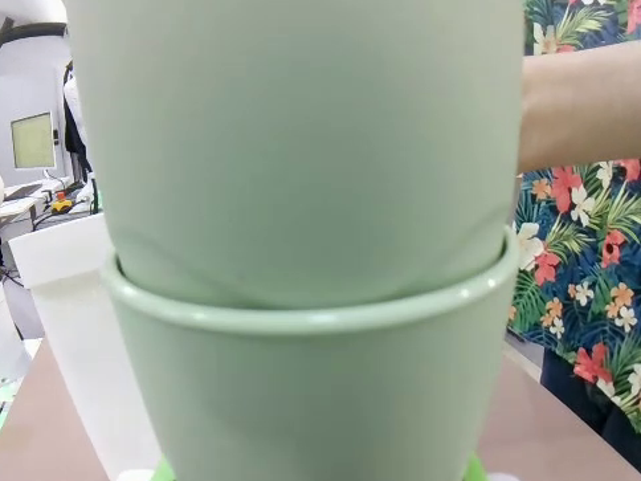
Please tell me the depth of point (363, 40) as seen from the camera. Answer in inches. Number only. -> 1.9
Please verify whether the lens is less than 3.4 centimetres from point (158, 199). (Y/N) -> N
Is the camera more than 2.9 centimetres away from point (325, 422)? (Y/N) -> Y
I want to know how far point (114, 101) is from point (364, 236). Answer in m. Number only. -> 0.035
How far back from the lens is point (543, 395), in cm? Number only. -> 40.2
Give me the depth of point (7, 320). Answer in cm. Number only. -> 78.2
